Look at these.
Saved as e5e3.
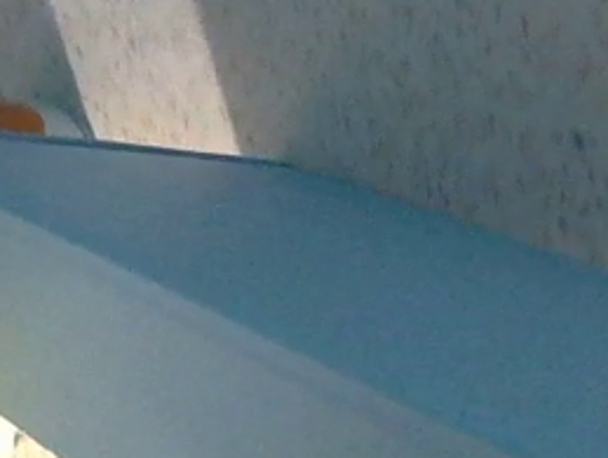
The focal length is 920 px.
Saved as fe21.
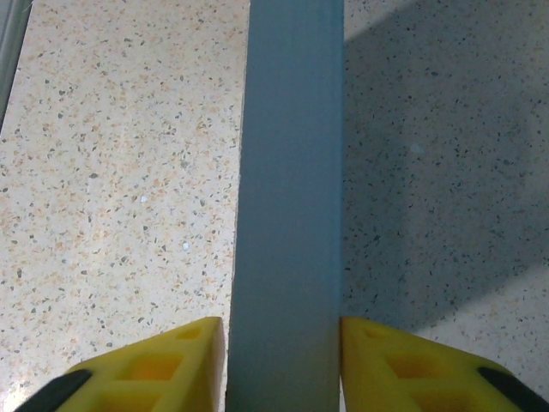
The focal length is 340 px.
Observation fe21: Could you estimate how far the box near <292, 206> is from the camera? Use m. 0.089
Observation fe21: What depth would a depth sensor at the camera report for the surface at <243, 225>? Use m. 0.088
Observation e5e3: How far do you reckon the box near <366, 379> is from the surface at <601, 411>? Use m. 0.030
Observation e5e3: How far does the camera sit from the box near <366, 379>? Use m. 0.105
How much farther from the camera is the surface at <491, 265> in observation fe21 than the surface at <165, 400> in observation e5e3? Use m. 0.106
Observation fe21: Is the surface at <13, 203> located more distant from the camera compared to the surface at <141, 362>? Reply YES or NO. YES.
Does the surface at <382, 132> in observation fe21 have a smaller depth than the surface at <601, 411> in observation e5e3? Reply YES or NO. NO.
